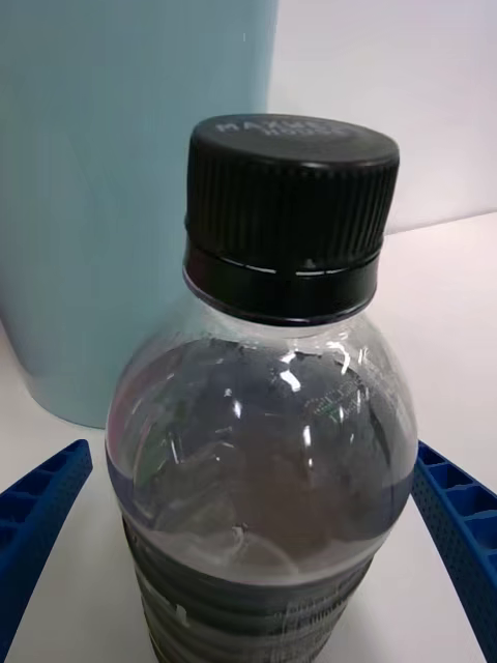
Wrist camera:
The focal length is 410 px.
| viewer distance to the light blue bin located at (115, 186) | 15.3 cm |
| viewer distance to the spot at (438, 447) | 24.8 cm |
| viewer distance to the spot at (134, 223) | 16.4 cm |
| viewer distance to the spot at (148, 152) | 14.9 cm |
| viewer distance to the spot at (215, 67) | 14.4 cm |
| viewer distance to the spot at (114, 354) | 20.4 cm |
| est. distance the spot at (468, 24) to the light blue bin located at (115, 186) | 41.2 cm |
